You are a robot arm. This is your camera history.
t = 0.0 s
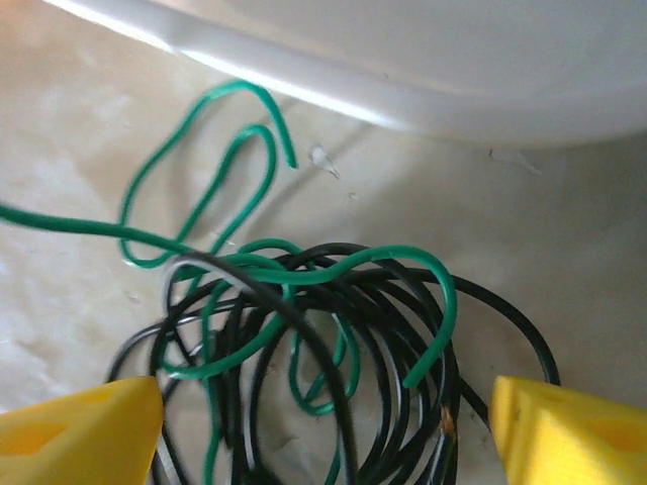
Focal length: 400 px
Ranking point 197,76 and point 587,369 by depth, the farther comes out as point 197,76.
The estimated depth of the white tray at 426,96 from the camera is 111 mm.
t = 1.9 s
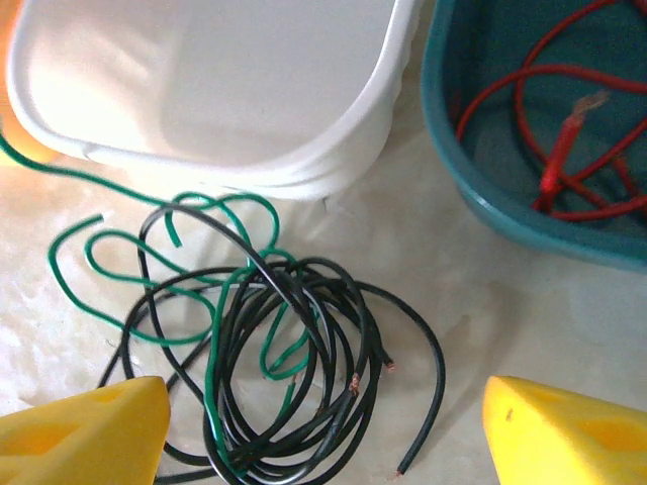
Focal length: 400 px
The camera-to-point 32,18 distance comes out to 164 mm.
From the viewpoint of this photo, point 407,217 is 173 mm away.
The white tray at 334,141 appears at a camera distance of 117 mm.
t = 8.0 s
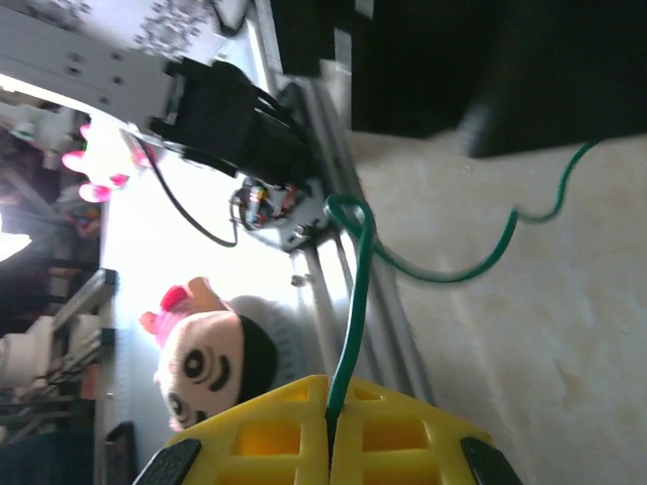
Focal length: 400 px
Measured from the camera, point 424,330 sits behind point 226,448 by 229 mm.
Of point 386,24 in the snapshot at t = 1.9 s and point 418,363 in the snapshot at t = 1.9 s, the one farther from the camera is point 386,24 in the snapshot at t = 1.9 s.
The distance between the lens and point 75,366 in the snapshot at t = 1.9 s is 204 mm.
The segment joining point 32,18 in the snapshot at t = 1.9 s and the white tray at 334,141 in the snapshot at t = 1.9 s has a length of 147 mm.
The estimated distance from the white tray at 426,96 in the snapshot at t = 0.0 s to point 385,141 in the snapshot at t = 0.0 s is 16 mm.
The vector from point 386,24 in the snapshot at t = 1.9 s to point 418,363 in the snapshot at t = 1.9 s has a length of 155 mm.
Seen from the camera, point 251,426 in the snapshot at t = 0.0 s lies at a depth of 120 mm.
